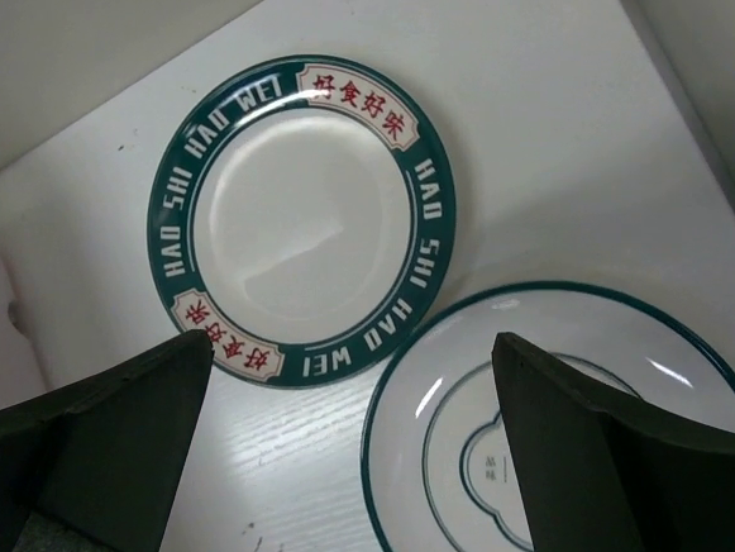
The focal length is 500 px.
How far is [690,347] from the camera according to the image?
21.6 centimetres

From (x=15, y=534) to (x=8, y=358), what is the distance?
28.4 cm

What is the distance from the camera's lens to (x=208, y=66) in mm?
303

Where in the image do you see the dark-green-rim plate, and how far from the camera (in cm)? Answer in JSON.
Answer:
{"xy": [302, 220], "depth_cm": 27.7}

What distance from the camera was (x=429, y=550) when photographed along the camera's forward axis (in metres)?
0.25

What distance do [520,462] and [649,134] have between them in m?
0.18

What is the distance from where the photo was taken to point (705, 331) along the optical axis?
0.22 meters

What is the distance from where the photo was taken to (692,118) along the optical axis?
0.761 feet

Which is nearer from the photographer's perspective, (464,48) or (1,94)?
(464,48)

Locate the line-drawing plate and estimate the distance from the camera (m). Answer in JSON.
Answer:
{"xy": [459, 417], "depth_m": 0.249}

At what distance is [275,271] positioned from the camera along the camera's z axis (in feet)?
0.92

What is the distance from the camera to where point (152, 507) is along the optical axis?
11.1 cm

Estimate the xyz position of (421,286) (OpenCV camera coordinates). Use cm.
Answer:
(2.7, 0.5, 24.9)

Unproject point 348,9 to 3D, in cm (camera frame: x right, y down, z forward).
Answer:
(-1.1, -15.0, 27.9)

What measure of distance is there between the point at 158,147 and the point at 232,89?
0.219 feet

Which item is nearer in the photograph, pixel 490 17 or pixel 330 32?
pixel 490 17

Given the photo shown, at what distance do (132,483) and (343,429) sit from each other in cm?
17.5

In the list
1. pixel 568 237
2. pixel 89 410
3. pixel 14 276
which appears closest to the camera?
pixel 89 410

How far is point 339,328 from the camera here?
267 millimetres
